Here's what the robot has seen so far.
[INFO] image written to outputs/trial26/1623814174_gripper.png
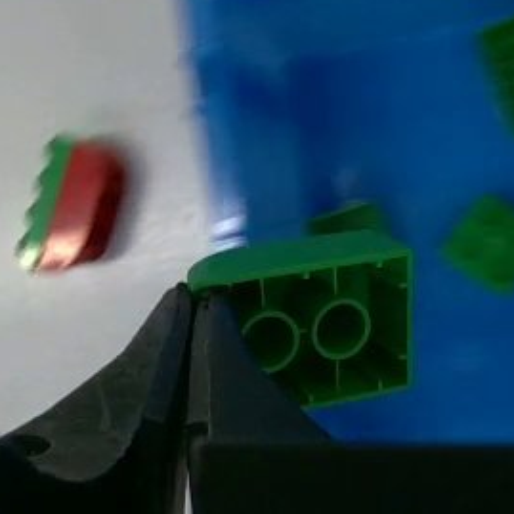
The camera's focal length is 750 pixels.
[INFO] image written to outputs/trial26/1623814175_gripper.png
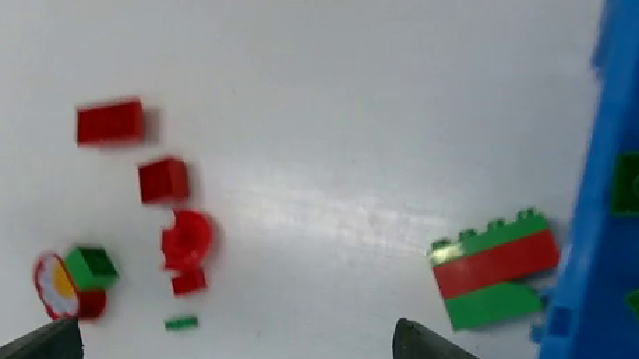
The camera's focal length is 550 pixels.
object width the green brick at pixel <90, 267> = 0.035 metres
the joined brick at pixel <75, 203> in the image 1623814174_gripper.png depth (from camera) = 0.337 metres
